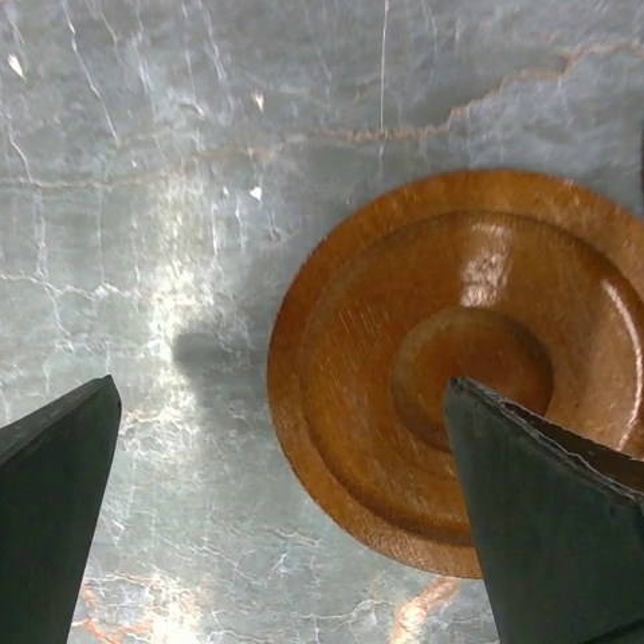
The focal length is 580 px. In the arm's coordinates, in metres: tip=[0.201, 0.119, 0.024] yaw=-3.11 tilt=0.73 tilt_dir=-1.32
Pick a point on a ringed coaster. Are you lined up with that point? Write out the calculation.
Ringed coaster: at (491, 278)
Spot straight below the gripper: (286, 378)
Offset right in the image ≈ 0.052 m
Offset up in the image ≈ 0.028 m
Image right, in the arm's axes = (cos(yaw), sin(yaw)) = (cos(-3.11), sin(-3.11)) = (-1.000, -0.032)
Image up, in the arm's axes = (-sin(yaw), cos(yaw)) = (0.032, -1.000)
Move = offset right * image right + offset up * image up = 0.052 * (-1.000, -0.032) + 0.028 * (0.032, -1.000) = (-0.051, -0.030) m
Goal = tip + move = (0.201, 0.119) + (-0.051, -0.030) = (0.150, 0.089) m
Length of the move = sqrt((-0.051)^2 + (-0.030)^2) = 0.059 m
Lined up (within 0.02 m)? 0.059 >= 0.02, so no
